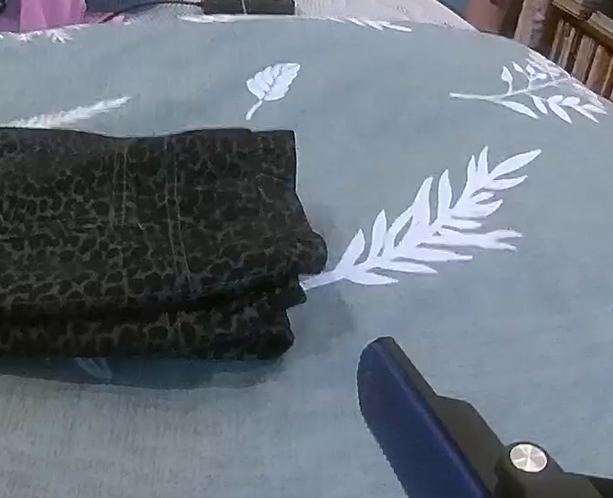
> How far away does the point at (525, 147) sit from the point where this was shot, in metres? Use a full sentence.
The point at (525, 147) appears at a camera distance of 0.551 m.
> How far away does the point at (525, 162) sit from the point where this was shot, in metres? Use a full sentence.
The point at (525, 162) appears at a camera distance of 0.532 m.
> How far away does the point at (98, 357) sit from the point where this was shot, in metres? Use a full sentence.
The point at (98, 357) appears at a camera distance of 0.298 m.
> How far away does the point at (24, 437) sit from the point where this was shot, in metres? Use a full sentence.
The point at (24, 437) appears at a camera distance of 0.249 m.
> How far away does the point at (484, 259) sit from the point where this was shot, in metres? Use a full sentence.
The point at (484, 259) appears at a camera distance of 0.418 m.
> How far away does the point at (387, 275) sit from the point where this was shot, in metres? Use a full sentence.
The point at (387, 275) appears at a camera distance of 0.389 m.
